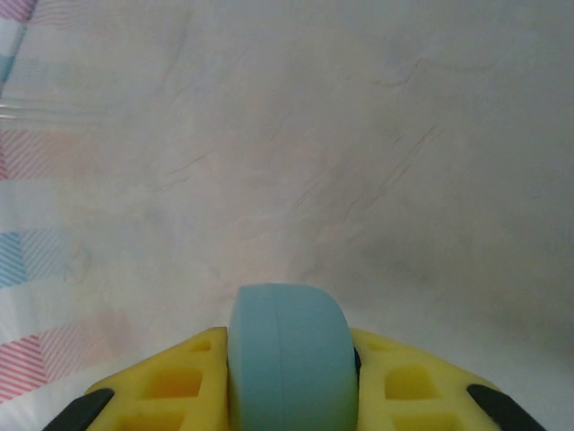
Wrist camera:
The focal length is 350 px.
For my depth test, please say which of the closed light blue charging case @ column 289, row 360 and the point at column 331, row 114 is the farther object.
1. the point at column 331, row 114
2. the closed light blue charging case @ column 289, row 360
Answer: 1
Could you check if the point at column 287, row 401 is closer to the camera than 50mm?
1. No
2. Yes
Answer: 1
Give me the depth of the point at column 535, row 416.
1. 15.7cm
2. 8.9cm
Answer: 2
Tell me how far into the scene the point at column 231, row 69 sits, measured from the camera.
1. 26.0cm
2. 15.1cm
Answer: 2
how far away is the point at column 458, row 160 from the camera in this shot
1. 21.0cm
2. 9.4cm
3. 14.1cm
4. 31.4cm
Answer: 2
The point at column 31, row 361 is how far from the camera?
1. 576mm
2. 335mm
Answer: 1
